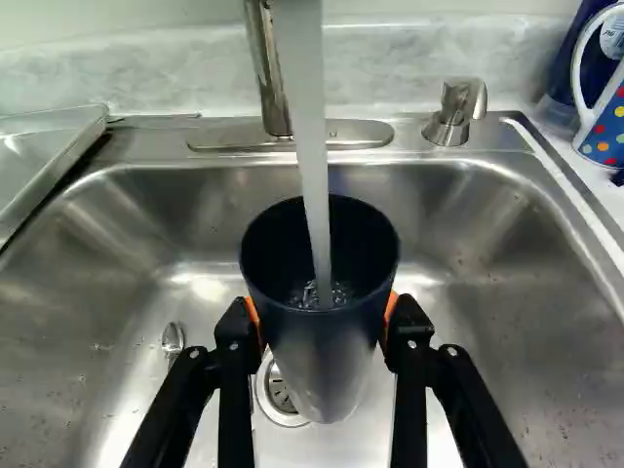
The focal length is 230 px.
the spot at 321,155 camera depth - 83 mm
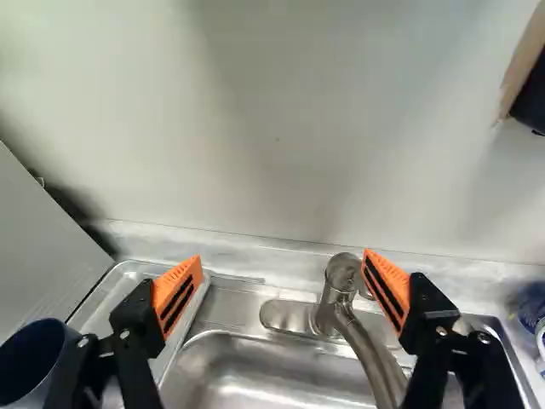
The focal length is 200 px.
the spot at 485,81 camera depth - 198 mm
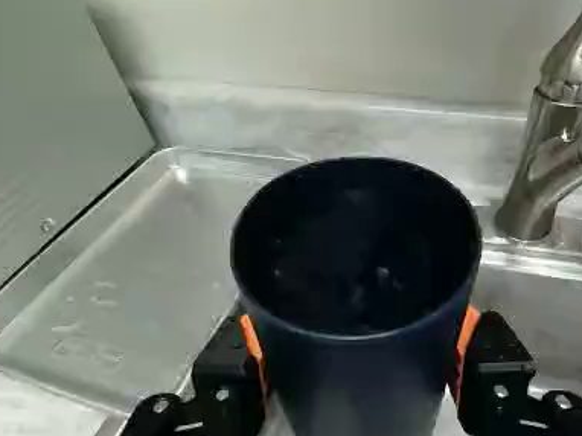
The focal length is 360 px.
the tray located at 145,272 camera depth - 429 mm
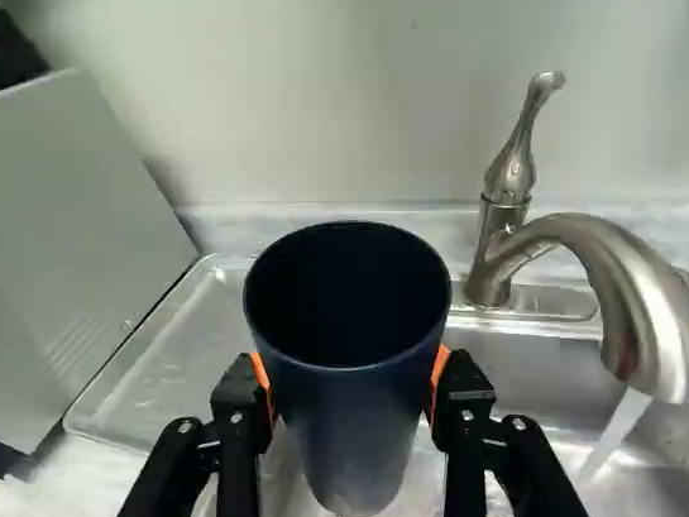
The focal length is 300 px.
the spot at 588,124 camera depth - 359 mm
